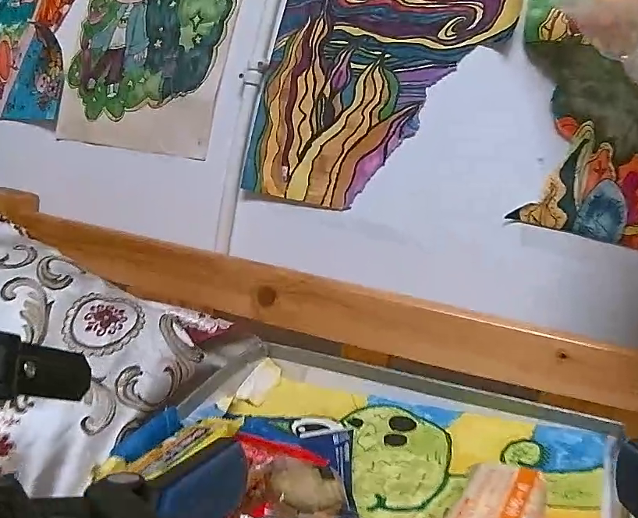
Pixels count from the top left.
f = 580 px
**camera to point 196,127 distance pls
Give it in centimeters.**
Depth: 65.6 centimeters.

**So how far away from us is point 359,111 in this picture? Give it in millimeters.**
Its depth is about 588 millimeters.

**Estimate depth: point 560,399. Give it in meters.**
Somewhere near 0.470 meters.

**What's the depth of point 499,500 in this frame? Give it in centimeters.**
31.5 centimeters, roughly.

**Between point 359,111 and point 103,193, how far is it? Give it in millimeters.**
roughly 350 millimeters

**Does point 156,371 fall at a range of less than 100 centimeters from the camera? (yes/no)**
Yes.

